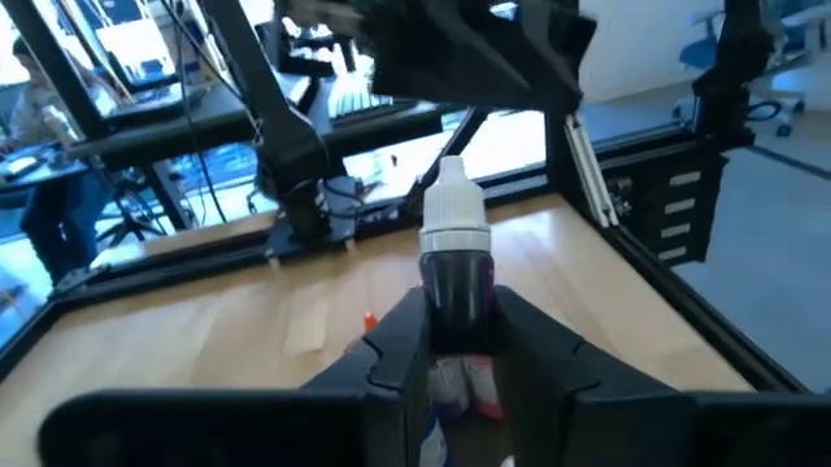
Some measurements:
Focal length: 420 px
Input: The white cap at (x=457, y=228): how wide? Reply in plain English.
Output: 0.015 metres
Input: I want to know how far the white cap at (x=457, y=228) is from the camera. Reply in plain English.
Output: Its depth is about 0.100 metres.
